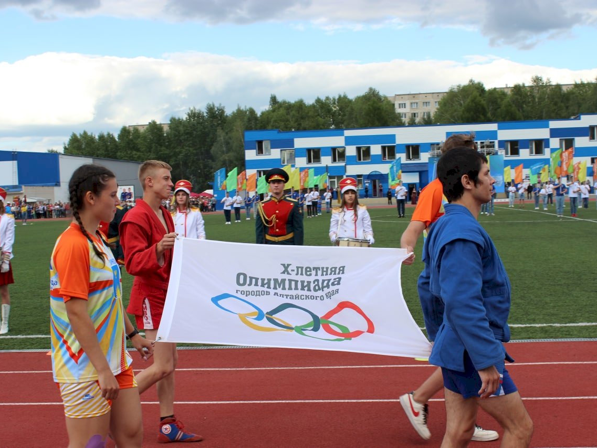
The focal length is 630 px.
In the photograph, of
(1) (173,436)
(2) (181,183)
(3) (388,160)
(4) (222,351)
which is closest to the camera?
(1) (173,436)

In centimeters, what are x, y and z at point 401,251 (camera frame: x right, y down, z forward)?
(82, 22, 504)

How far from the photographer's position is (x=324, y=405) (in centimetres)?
563

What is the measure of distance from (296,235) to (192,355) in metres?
2.19

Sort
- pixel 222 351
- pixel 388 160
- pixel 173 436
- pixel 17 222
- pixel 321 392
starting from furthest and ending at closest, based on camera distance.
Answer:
1. pixel 388 160
2. pixel 17 222
3. pixel 222 351
4. pixel 321 392
5. pixel 173 436

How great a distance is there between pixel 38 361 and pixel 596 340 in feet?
21.8

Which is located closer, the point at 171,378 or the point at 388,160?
the point at 171,378

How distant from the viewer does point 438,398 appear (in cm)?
574

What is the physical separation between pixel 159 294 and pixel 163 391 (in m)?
0.76

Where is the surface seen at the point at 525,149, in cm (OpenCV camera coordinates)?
(2473, -811, 6858)

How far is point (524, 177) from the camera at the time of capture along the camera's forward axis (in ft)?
219

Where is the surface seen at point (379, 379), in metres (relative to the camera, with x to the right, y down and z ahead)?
(0.82, 1.56, 6.35)

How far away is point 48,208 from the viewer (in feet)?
201

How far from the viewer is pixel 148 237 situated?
4623mm

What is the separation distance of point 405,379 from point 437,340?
3300 mm

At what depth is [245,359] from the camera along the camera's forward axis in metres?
7.42

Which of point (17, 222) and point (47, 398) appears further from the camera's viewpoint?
point (17, 222)

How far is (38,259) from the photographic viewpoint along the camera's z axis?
2052 centimetres

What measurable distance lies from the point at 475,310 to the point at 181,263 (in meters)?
2.59

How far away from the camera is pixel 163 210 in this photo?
4.89m

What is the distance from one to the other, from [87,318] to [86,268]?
0.24 metres

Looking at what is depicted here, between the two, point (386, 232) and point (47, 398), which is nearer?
point (47, 398)

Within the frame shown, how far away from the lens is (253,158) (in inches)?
2842
